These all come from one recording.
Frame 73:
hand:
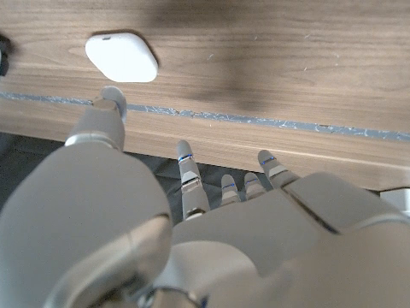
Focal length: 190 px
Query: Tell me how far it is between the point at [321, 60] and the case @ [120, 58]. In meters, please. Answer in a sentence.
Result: The distance of the point at [321, 60] from the case @ [120, 58] is about 0.168 metres.
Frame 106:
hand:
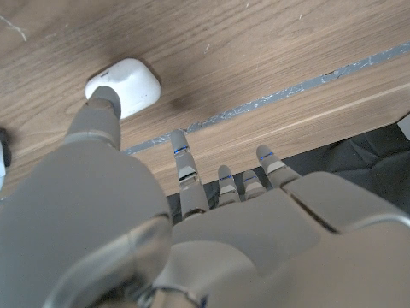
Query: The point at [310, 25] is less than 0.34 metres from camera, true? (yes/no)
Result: yes
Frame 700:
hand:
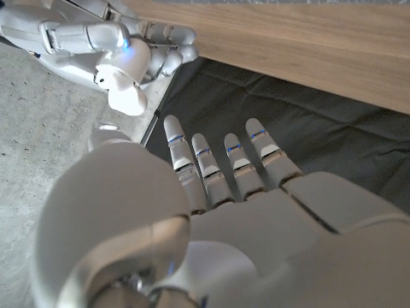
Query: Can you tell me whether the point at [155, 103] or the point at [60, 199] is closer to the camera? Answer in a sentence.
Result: Measured from the camera, the closer of the point at [155, 103] and the point at [60, 199] is the point at [60, 199].
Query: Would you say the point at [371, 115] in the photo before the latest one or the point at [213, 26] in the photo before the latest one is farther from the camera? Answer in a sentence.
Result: Of the point at [371, 115] in the photo before the latest one and the point at [213, 26] in the photo before the latest one, the one farther from the camera is the point at [371, 115] in the photo before the latest one.
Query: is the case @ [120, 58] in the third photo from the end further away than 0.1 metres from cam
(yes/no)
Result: yes
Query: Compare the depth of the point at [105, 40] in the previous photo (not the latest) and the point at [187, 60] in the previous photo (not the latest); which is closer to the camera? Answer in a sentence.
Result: Of the point at [105, 40] in the previous photo (not the latest) and the point at [187, 60] in the previous photo (not the latest), the shallower in depth is the point at [105, 40] in the previous photo (not the latest).
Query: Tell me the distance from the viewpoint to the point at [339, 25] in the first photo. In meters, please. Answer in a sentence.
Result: Measured from the camera, the point at [339, 25] in the first photo is 0.126 metres away.
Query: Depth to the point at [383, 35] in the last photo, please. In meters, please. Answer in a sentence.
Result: The point at [383, 35] in the last photo sits 0.255 metres from the camera.
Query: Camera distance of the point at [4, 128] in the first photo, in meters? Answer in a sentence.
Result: From the lens, the point at [4, 128] in the first photo is about 0.585 metres away.
